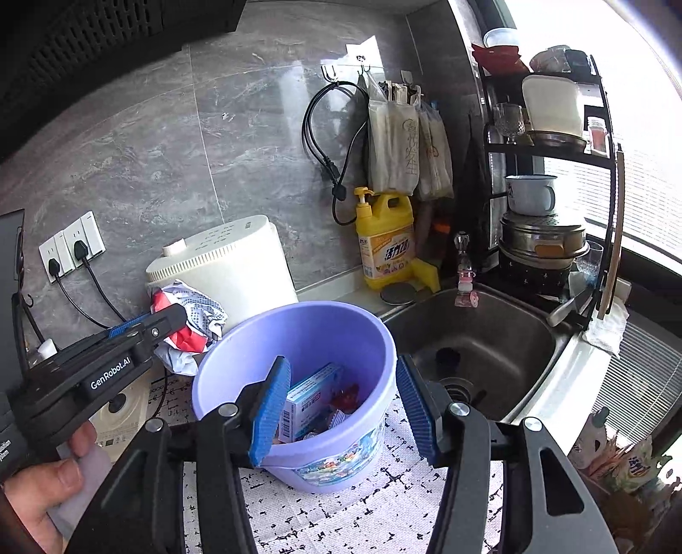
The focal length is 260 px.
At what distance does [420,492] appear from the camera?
222mm

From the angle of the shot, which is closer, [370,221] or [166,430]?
[166,430]

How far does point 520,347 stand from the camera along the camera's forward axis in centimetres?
47.0

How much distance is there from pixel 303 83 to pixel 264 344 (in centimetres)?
52.5

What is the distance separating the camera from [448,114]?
1.701 ft

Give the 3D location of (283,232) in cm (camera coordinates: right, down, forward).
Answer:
(-12.0, -12.6, 53.5)

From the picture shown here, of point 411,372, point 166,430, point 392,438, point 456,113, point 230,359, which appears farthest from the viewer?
point 456,113

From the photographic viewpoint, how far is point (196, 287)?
270 millimetres

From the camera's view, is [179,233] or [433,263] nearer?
[179,233]

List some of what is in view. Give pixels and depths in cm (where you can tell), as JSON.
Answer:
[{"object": "blue-and-white box", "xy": [307, 400], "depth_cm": 25.4}, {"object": "sink", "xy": [490, 336], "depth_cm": 54.4}, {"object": "bucket", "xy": [238, 383]}, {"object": "wrapper", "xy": [192, 314], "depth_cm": 16.8}, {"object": "yellow detergent bottle", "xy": [385, 238], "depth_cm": 56.5}]

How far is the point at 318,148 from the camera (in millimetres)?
488

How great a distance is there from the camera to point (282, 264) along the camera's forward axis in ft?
1.127

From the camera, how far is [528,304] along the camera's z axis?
453 mm

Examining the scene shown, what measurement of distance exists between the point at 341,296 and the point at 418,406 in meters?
0.555

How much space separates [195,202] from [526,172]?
2.639ft

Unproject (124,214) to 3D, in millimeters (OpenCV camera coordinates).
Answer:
(-413, -148, 356)

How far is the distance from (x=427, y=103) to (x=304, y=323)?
1.945 feet

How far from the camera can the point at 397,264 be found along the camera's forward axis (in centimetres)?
60.3
